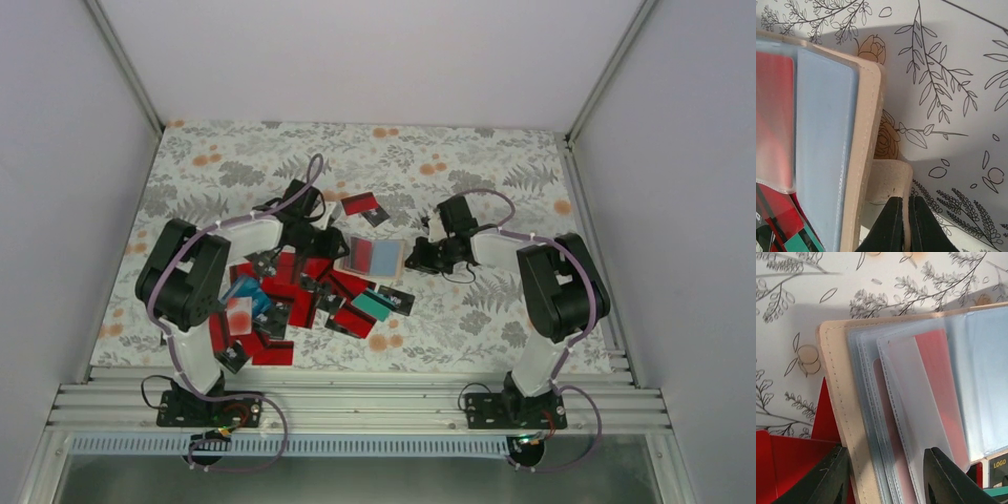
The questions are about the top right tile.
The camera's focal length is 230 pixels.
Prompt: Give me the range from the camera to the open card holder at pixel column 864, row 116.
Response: 85mm

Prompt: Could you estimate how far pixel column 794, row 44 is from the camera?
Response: 139mm

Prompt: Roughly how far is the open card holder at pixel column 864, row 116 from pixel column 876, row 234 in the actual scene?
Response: 41mm

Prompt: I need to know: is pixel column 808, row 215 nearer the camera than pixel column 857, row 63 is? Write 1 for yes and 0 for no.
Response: 0

